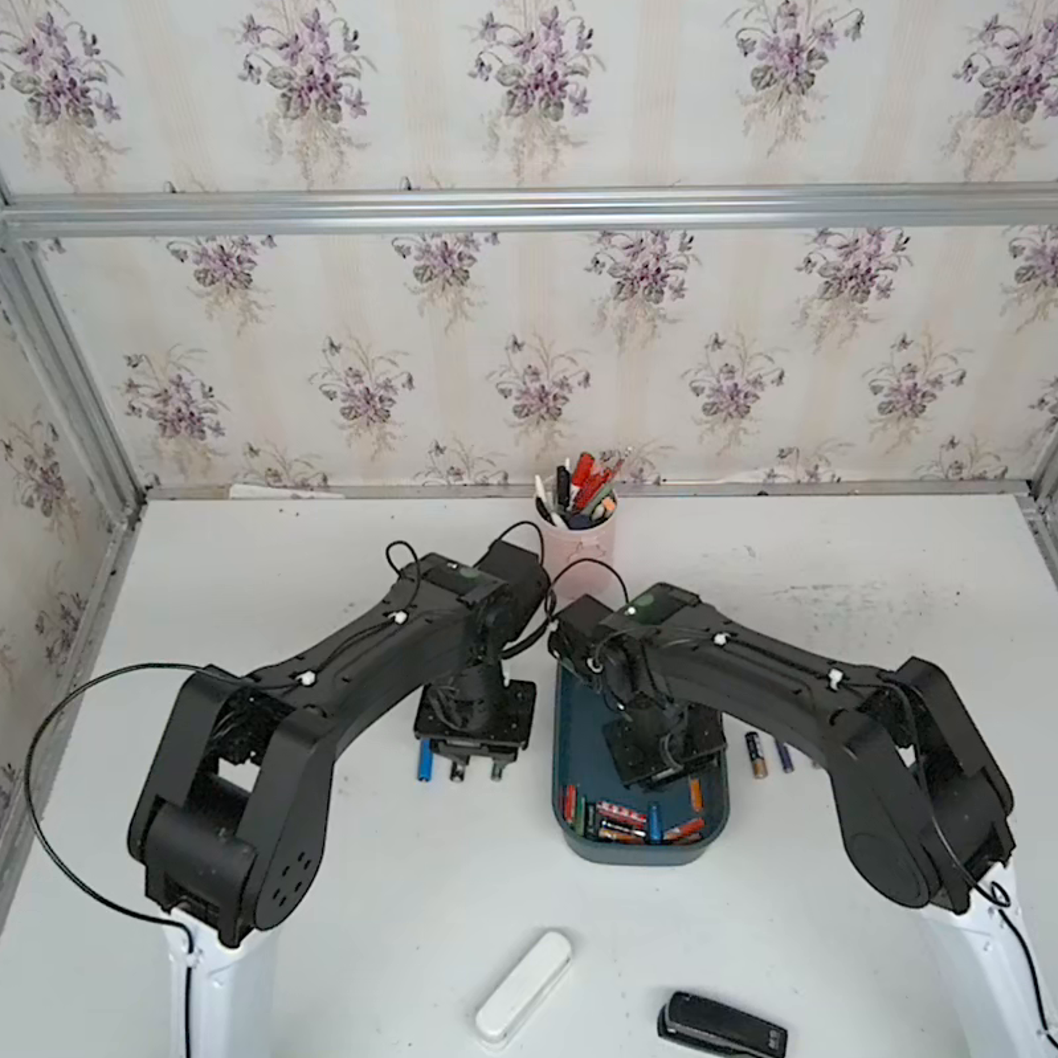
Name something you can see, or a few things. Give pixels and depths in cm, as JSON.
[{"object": "pens in cup", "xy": [581, 497], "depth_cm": 109.1}, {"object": "black stapler", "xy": [686, 1017], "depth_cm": 79.1}, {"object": "white rectangular case", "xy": [502, 1012], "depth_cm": 79.6}]
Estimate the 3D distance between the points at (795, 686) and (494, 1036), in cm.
40.1
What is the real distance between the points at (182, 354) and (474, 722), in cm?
60.0
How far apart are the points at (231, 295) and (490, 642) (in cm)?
58.2
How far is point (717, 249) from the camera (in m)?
1.035
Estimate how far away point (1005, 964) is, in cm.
60.7
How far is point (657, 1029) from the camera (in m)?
0.822
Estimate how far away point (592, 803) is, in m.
0.941
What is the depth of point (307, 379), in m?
1.146
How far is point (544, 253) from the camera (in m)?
1.031
